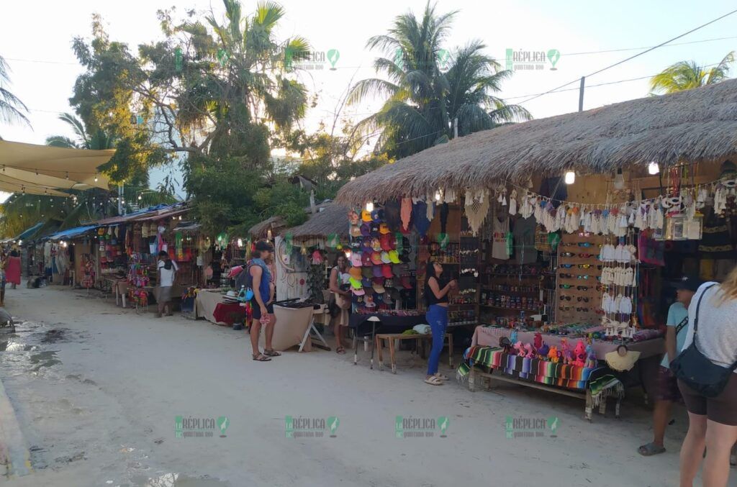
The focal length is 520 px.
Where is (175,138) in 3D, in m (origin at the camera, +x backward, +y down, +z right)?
(-19.19, -3.91, -7.19)

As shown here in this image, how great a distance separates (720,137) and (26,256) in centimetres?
3709

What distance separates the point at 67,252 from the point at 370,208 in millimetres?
21984

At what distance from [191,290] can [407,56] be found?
46.8 ft

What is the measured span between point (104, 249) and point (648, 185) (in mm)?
19147

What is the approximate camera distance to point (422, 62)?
872 inches

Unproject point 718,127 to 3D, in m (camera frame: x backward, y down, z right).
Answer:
(-5.00, -1.12, 3.40)

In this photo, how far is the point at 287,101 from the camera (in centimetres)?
1788

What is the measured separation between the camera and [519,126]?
895 cm

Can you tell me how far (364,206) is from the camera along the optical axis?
8672 mm

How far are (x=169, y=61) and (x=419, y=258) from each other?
40.7 ft

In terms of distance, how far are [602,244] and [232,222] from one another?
9.23 m

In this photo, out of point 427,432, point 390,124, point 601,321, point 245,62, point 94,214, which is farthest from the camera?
point 94,214

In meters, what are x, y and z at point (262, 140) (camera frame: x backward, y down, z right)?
(-16.91, -3.37, -3.48)

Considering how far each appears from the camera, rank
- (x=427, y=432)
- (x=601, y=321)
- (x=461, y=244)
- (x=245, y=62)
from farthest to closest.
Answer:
(x=245, y=62) > (x=461, y=244) > (x=601, y=321) > (x=427, y=432)

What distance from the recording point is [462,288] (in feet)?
29.6

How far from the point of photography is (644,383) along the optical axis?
19.8 ft

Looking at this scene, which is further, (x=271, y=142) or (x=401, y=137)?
(x=401, y=137)

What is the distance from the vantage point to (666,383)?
4.54 m

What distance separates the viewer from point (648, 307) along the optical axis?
7051 mm

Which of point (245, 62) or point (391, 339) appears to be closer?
point (391, 339)

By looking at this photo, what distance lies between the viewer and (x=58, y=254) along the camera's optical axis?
25000 mm

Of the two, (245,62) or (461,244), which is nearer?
(461,244)
